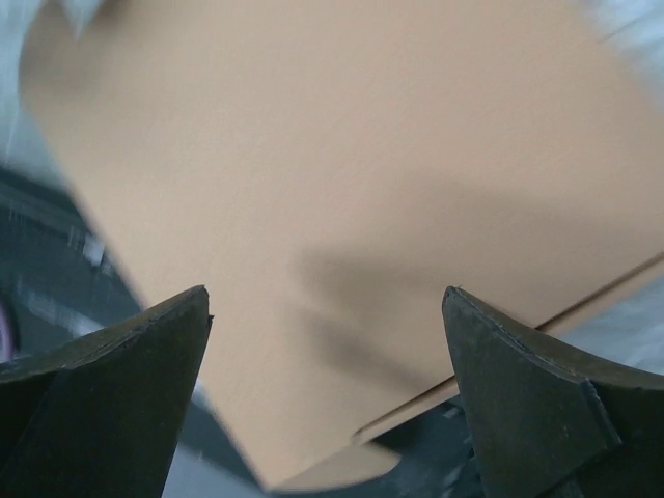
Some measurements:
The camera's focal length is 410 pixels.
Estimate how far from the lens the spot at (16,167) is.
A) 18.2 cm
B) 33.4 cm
B) 33.4 cm
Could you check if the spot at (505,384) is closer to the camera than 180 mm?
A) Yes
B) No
A) Yes
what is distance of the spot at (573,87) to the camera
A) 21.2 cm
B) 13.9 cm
A) 21.2 cm
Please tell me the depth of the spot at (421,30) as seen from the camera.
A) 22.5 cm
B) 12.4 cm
A) 22.5 cm
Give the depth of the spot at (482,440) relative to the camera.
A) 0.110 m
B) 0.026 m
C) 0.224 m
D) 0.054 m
A) 0.110 m
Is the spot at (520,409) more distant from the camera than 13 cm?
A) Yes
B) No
B) No
